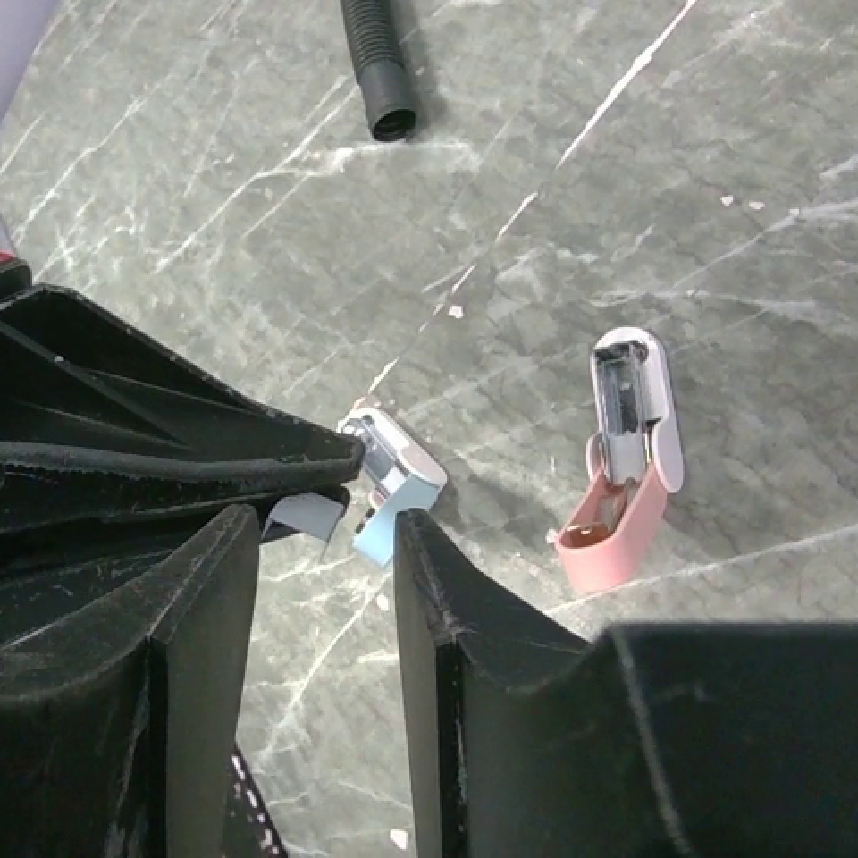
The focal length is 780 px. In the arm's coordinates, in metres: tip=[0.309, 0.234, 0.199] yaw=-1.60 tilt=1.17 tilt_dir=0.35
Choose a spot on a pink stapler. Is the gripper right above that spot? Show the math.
Pink stapler: at (606, 535)
Where the gripper would land: (601, 531)
Offset right in the picture ≈ 0.001 m
Offset up in the picture ≈ -0.001 m
Picture right, in the arm's axes = (cos(yaw), sin(yaw)) = (cos(-1.60), sin(-1.60)) = (-0.029, -1.000)
Picture up, in the arm's axes = (-sin(yaw), cos(yaw)) = (1.000, -0.029)
Move = offset right * picture right + offset up * picture up = 0.001 * (-0.029, -1.000) + (-0.001) * (1.000, -0.029) = (-0.001, -0.001) m
New position = tip + move = (0.309, 0.234) + (-0.001, -0.001) = (0.308, 0.233) m
Distance to move = sqrt((-0.001)^2 + (-0.001)^2) = 0.001 m
Lined up (within 0.02 m)? 0.001 < 0.02, so yes
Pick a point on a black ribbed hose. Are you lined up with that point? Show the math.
Black ribbed hose: at (381, 72)
Where the gripper would land: (601, 531)
Offset right in the picture ≈ -0.116 m
Offset up in the picture ≈ 0.223 m
Picture right, in the arm's axes = (cos(yaw), sin(yaw)) = (cos(-1.60), sin(-1.60)) = (-0.029, -1.000)
Picture up, in the arm's axes = (-sin(yaw), cos(yaw)) = (1.000, -0.029)
Move = offset right * picture right + offset up * picture up = -0.116 * (-0.029, -1.000) + 0.223 * (1.000, -0.029) = (0.226, 0.110) m
New position = tip + move = (0.309, 0.234) + (0.226, 0.110) = (0.535, 0.344) m
Distance to move = sqrt(0.226^2 + 0.110^2) = 0.251 m
Lined up (within 0.02 m)? 0.251 >= 0.02, so no
